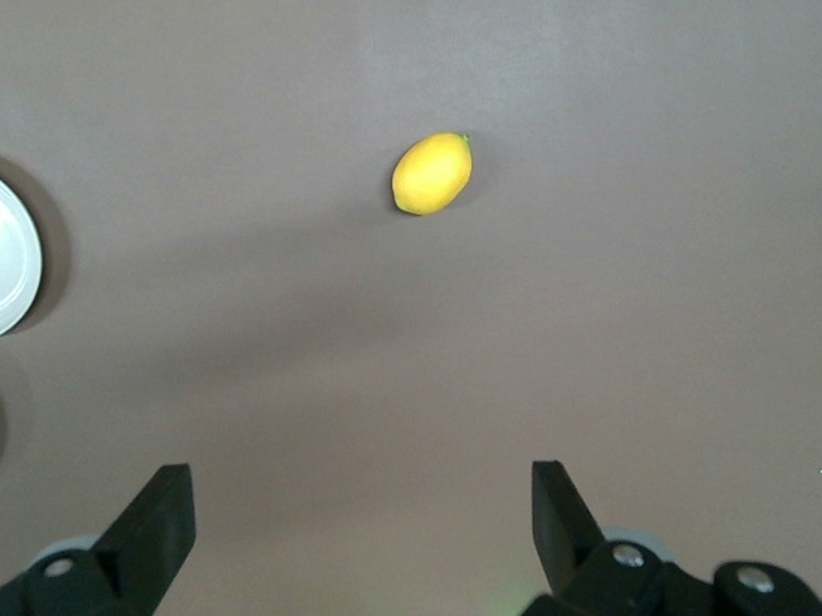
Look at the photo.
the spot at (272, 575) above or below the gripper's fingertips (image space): below
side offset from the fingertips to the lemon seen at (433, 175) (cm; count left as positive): -4.3
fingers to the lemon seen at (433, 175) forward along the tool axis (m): 0.379
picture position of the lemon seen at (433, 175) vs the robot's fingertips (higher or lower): higher
